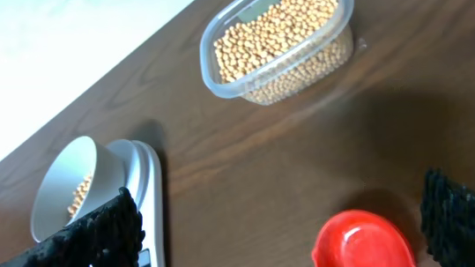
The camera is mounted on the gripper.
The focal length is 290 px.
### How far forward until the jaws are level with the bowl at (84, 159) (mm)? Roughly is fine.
236

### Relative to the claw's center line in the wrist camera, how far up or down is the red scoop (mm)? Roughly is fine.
103 down

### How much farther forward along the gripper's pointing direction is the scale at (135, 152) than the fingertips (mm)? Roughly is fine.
230

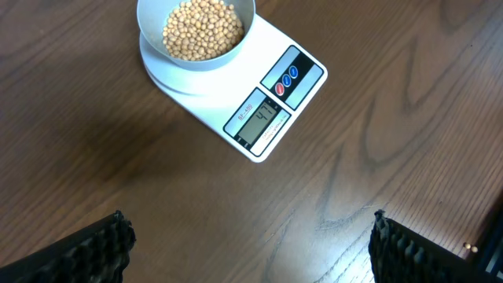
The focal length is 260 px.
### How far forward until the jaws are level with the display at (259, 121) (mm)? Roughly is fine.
215

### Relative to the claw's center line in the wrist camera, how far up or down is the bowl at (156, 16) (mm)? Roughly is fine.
73 up

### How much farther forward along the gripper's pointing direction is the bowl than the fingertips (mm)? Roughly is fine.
239

